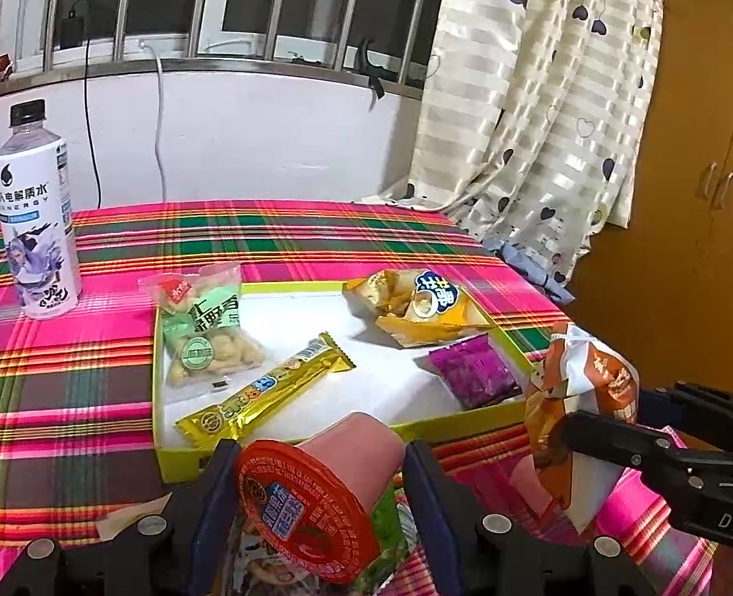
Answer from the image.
[request] How much farther into the scene does the yellow bar located at 265,394 lie than the pink jelly cup located at 322,483, in centimetres? Just the number.
[reply] 13.7
[request] At what distance from the camera does the yellow bag located at 418,305 appear, in centimetres? Just the number.
[reply] 29.8
[request] Which is nearer in depth, the purple packet located at 475,368 or the tray located at 170,432?
[reply] tray
[request] What distance separates the bottle located at 36,216 from the tray located at 170,432, in centimetres? Just the number.
[reply] 19.6
